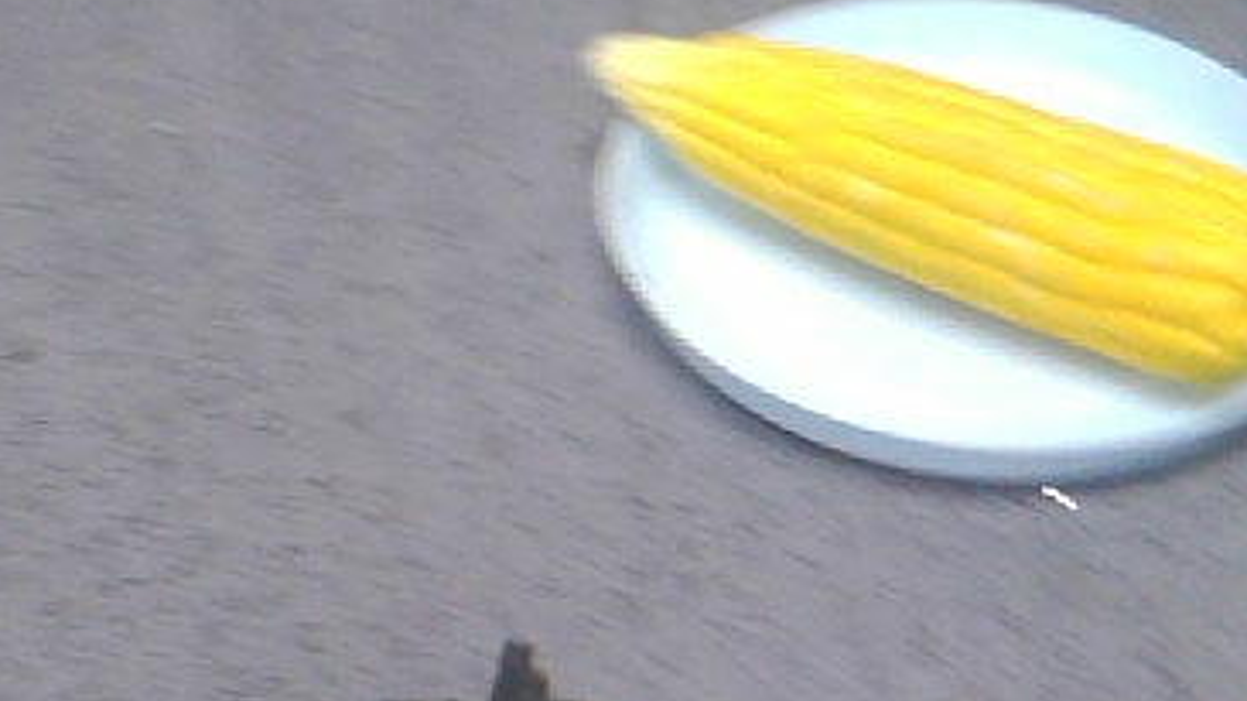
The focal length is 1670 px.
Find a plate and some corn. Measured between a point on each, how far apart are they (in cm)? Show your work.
Plate: at (876, 367), depth ≈ 40.5 cm
Corn: at (1149, 254), depth ≈ 37.3 cm
Gap in the image plane ≈ 5.8 cm
Depth gap = 40.5 - 37.3 = 3.2 cm
Straight-line distance = sqrt(gap in the image plane^2 + depth gap^2) = sqrt(5.8^2 + 3.2^2) = 6.6 cm
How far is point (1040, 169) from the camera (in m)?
0.39
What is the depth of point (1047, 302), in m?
0.39
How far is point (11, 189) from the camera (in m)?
0.49
